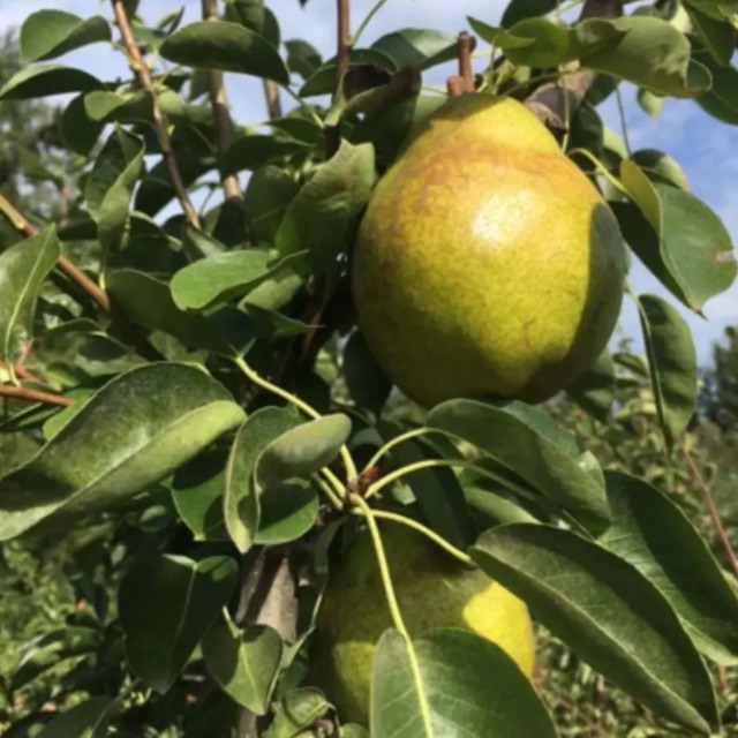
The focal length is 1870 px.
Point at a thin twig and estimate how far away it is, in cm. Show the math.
Pixel: (464, 68)
Opposite edges: (458, 96), (466, 32)
Apparent size = sqrt((466 - 458)^2 + (96 - 32)^2) = 64 px
True size: about 2.1 cm
Distance from the camera = focal length * true size / apparent size = 1870 * 2.1 / 64 = 61.4 cm
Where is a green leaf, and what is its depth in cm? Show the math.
Pixel: (603, 616)
Opposite edges: (495, 528), (716, 713)
Apparent size = sqrt((716 - 495)^2 + (713 - 528)^2) = 288 px
True size: about 7.7 cm
Distance from the camera = focal length * true size / apparent size = 1870 * 7.7 / 288 = 50.0 cm
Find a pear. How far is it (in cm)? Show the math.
Pixel: (486, 260)
Opposite edges: (479, 93), (490, 396)
Apparent size = sqrt((490 - 479)^2 + (396 - 93)^2) = 303 px
True size: about 9.0 cm
Distance from the camera = focal length * true size / apparent size = 1870 * 9.0 / 303 = 55.5 cm
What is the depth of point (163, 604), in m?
0.560
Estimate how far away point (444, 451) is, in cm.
57.7
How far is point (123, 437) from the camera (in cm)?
50.1
